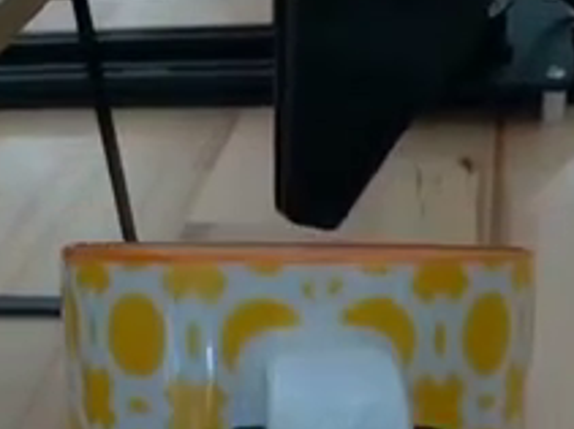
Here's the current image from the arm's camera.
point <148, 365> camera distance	12.6cm
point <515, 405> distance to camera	13.6cm
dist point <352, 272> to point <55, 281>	29.6cm
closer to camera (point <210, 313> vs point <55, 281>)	Point <210, 313>
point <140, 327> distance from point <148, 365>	0.6cm
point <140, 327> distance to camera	12.7cm
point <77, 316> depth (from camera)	13.7cm
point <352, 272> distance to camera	12.2cm
